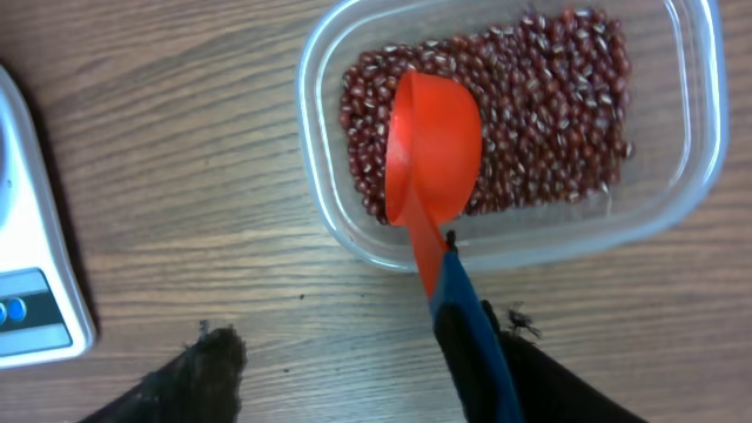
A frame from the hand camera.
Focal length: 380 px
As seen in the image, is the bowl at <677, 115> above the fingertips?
Yes.
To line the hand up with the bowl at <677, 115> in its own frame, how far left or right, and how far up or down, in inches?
Right 6.6 inches, up 1.3 inches.
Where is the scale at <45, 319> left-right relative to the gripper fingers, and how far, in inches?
Left 8.1 inches.
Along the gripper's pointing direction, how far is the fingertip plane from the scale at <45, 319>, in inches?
4.5 inches.
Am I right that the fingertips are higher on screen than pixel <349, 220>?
No.
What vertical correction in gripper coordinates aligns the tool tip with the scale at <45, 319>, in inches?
Down 3.5 inches.
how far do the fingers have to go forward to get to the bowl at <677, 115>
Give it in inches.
5.5 inches.
